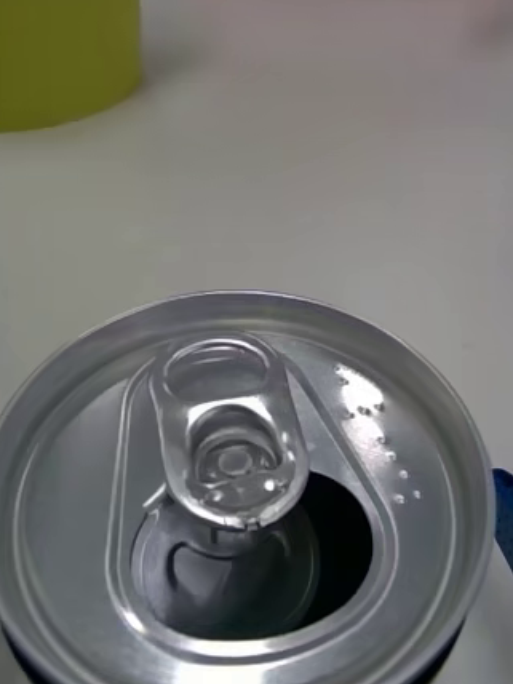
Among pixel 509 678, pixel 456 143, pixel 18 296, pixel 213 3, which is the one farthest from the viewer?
pixel 213 3

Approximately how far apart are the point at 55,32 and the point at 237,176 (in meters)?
0.13

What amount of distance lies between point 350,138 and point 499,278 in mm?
137

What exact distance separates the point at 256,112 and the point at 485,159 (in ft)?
0.45

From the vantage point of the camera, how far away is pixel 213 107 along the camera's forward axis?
0.38 meters

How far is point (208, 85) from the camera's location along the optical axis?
0.40 metres

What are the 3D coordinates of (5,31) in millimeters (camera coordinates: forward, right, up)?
(314, -129, 160)

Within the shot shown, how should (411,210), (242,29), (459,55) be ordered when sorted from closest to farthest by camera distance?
1. (411,210)
2. (459,55)
3. (242,29)

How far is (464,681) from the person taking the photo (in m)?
0.15

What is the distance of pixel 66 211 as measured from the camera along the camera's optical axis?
0.959 feet

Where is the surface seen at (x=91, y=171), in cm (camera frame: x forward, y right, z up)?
(32.1, -8.5, 8.8)

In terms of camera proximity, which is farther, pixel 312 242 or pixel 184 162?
pixel 184 162

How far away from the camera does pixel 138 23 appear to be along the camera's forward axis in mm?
383

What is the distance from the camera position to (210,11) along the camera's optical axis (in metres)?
0.52

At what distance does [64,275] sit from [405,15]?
415mm

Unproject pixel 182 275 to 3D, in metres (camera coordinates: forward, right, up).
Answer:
(0.258, -0.030, 0.028)

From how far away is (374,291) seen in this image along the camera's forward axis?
0.25m

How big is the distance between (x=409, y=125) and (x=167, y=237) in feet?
0.57

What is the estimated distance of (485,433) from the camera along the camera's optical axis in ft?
0.66

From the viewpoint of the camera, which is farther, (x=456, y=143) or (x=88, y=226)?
(x=456, y=143)

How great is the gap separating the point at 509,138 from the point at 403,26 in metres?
0.20

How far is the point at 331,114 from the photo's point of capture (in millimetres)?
373

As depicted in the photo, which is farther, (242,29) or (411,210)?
(242,29)
